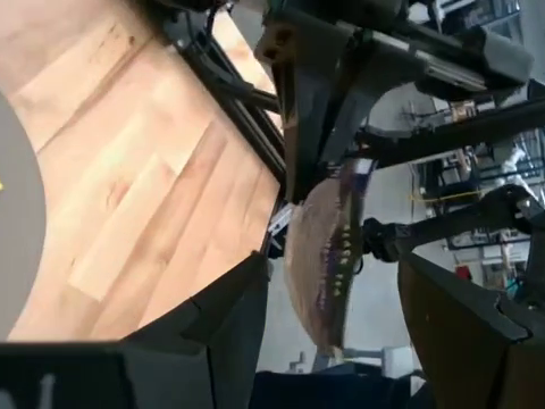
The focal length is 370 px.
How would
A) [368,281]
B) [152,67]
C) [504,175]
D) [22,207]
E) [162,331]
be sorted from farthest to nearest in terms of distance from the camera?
[504,175] → [368,281] → [152,67] → [22,207] → [162,331]

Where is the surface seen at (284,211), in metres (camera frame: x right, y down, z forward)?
(0.023, 0.014, 0.678)

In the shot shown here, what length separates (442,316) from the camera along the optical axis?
0.076 meters

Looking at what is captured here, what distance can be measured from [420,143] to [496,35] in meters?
0.423

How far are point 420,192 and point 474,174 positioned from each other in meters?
0.925

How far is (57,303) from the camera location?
0.354 metres

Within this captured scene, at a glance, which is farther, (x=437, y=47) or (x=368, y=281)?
(x=368, y=281)

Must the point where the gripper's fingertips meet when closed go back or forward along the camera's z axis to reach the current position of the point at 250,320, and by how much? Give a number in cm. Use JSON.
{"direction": "back", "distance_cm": 2.3}

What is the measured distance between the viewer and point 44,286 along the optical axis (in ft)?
1.144

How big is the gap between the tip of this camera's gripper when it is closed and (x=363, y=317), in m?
3.149

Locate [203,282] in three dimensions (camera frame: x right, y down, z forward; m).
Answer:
(-0.092, 0.106, 0.508)

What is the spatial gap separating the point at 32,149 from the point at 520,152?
6.270m

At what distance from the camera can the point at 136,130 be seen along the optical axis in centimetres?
46.7

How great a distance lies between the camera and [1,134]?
13.59 inches

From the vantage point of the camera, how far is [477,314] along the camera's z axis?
0.065 m

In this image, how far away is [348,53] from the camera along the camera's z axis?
16.5 cm

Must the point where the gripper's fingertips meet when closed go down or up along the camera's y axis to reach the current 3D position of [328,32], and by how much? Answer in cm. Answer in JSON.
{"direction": "up", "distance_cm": 9.1}

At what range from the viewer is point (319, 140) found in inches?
6.64

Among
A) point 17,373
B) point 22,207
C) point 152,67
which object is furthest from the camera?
point 152,67

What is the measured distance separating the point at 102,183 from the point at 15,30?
16.3 centimetres

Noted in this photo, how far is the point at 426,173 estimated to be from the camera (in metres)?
5.710

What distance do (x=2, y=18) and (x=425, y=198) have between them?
18.936 ft

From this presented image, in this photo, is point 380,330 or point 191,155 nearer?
point 191,155

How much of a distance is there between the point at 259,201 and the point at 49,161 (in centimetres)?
34.3

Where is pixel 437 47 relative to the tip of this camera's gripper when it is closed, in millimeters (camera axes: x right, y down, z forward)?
(59, -94, 59)

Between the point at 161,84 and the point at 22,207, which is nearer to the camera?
the point at 22,207

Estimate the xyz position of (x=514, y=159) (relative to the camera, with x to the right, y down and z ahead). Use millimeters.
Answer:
(3652, -678, 5237)
